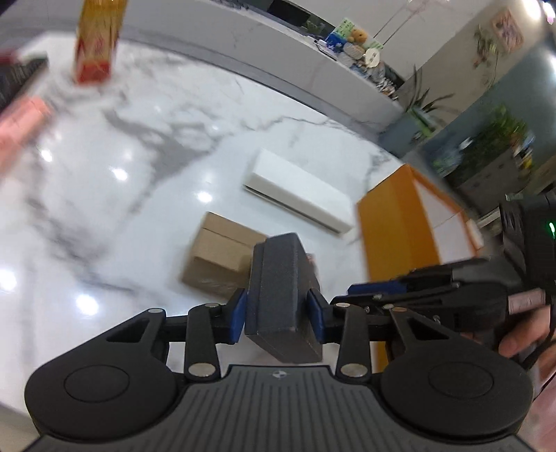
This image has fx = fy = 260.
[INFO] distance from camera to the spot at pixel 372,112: 176.0 centimetres.
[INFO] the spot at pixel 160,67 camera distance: 35.8 centimetres.
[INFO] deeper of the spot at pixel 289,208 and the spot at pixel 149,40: The spot at pixel 149,40.
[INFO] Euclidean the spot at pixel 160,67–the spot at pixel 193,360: 47.9 centimetres.
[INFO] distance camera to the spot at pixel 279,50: 135.0 centimetres.
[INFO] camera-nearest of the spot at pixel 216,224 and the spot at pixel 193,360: The spot at pixel 193,360.
